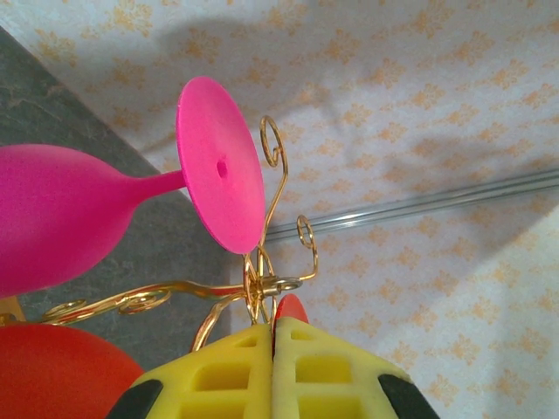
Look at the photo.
Distance to the point at (433,116) exceeds distance to the point at (312,42) by how much?
0.136m
Looking at this photo, is the point at (556,178) farther from the camera than the point at (541,374)? Answer yes or no.
Yes
Give me the range from the camera to the point at (348,170).
0.754m
Give me the depth of the point at (406,83).
0.553m
Estimate how far from the lens the point at (151,89) is.
0.541m
What's the distance between the point at (312,42) and the point at (406,83)?
0.177m
Judging from the image, how far is the point at (556,178) from the point at (151,89)?
0.878m
